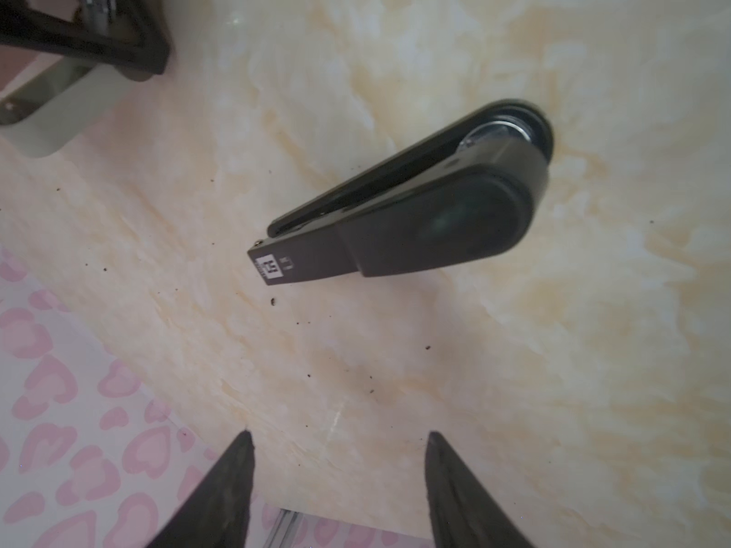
Tell me which of the surface at (474, 356) and the surface at (131, 22) is more distant from the lens.
[1] the surface at (131, 22)
[2] the surface at (474, 356)
=> 2
The surface at (413, 276) to the surface at (607, 157), how far?
[1] 9.6 cm
[2] 2.4 cm
[3] 4.8 cm
=> 1
What's the 3D distance the surface at (131, 22) to the surface at (474, 356)?
[1] 16.2 cm
[2] 10.6 cm
[3] 6.9 cm
[4] 24.8 cm
=> 4
What is the distance between the camera and the surface at (607, 157)?
[1] 35.0 cm
[2] 12.5 cm
[3] 20.9 cm
[4] 58.4 cm
=> 2
the depth at the surface at (413, 276)?
[1] 36.3 cm
[2] 9.2 cm
[3] 4.6 cm
[4] 18.3 cm
=> 4
The surface at (587, 517) and the surface at (660, 39): which is further from the camera?
[1] the surface at (660, 39)
[2] the surface at (587, 517)
=> 2
Where along the depth axis is the surface at (622, 48), counting from the camera?
[1] 10.9 cm
[2] 17.7 cm
[3] 28.9 cm
=> 1
Judging from the image, how far is the surface at (660, 39) from the surface at (622, 48)?
=> 0.9 cm
